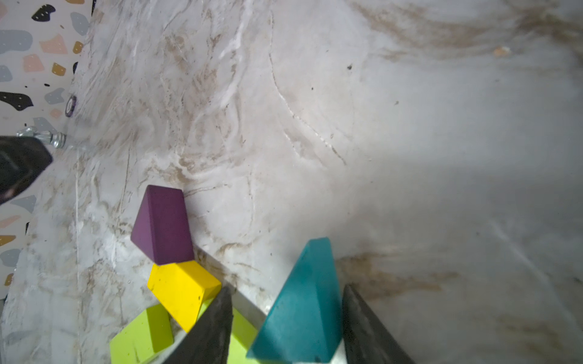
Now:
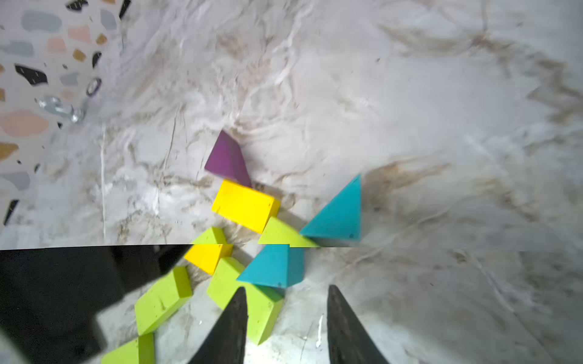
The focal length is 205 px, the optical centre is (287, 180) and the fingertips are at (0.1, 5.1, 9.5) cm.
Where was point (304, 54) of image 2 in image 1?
[254, 60]
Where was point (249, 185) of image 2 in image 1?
[189, 253]
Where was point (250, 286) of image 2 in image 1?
out of view
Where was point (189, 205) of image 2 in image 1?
[139, 264]
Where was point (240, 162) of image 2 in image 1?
[182, 219]
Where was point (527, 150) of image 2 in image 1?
out of view
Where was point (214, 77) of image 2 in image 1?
[162, 95]
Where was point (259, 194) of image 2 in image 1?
[189, 280]
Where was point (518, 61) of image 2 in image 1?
out of view
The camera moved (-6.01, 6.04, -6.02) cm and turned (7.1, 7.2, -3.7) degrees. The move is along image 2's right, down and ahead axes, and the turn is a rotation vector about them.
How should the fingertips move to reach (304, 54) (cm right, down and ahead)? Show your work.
Match in image 1: (254, 60)
Lens distortion: small
Without the rotation = (254, 60) rotated by (-7.1, -7.2, 3.7) degrees = (237, 87)
Disparity in x = 237 − 304 = -67 px
Pixels from centre = 237 − 287 = -50 px
Depth = (focal length × move right − pixels from centre × move ahead) / disparity = (205 × (-6.01) − (-50) × (-6.02)) / (-67) = (-1232.05 − 301) / (-67) = -1533.05 / (-67) = 22.9 cm
Right of the camera ≈ 1.9 cm
Down from the camera ≈ -13.2 cm
From the fingertips = (right, down, depth) − fingertips = (1.9, -13.2, 22.9) − (0.1, 5.1, 9.5) = (1.8, -18.3, 13.4) cm
Would closing now pinch that exact spot? no
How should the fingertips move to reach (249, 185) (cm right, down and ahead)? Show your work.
Match in image 1: (189, 253)
Lens distortion: small
Without the rotation = (189, 253) rotated by (-7.1, -7.2, 3.7) degrees = (142, 282)
Disparity in x = 142 − 249 = -107 px
Pixels from centre = 142 − 287 = -145 px
Depth = (focal length × move right − pixels from centre × move ahead) / disparity = (205 × (-6.01) − (-145) × (-6.02)) / (-107) = (-1232.05 − 872.9) / (-107) = -2104.95 / (-107) = 19.7 cm
Right of the camera = (x − centre x) × depth / focal length = (249 − 287) × 19.7 / 205 = -3.7 cm
Down from the camera = (y − centre y) × depth / focal length = (185 − 180) × 19.7 / 205 = 0.5 cm
From the fingertips = (right, down, depth) − fingertips = (-3.7, 0.5, 19.7) − (0.1, 5.1, 9.5) = (-3.8, -4.6, 10.2) cm
Would closing now pinch that exact spot? no
